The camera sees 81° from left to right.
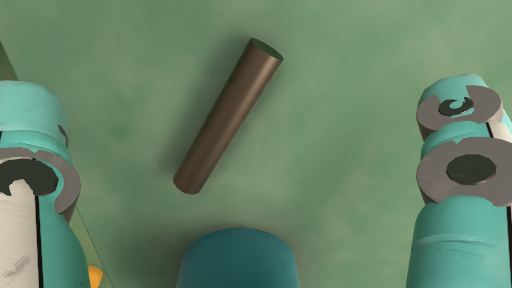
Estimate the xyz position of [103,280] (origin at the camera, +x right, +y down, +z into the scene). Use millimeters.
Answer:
(-762, 682, 1499)

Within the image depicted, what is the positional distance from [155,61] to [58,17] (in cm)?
4.9

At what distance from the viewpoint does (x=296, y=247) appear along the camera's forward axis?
0.827ft

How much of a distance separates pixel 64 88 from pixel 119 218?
0.342 ft

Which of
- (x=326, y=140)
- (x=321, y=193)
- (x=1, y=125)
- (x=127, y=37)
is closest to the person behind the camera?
(x=1, y=125)

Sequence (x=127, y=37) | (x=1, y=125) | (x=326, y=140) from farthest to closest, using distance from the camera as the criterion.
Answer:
(x=326, y=140) > (x=127, y=37) > (x=1, y=125)

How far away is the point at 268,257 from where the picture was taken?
0.714ft

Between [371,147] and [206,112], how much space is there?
110 millimetres

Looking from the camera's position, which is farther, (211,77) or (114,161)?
(114,161)

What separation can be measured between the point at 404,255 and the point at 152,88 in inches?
9.76

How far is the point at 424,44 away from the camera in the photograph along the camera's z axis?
0.534 feet

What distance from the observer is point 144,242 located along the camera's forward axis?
24.1cm

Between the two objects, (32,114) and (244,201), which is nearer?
(32,114)

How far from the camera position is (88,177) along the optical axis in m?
0.203

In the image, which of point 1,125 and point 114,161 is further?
point 114,161

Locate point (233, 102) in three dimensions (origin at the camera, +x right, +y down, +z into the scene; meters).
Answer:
(-0.012, -0.022, 0.156)

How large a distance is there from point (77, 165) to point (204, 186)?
0.275 feet

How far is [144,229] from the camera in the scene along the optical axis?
0.764 ft

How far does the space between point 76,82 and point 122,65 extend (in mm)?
29

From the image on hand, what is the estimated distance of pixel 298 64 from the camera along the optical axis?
0.166m

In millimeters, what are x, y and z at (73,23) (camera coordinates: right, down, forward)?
(-91, -60, 150)

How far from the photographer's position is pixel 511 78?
17.6 cm

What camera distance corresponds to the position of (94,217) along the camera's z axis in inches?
8.81
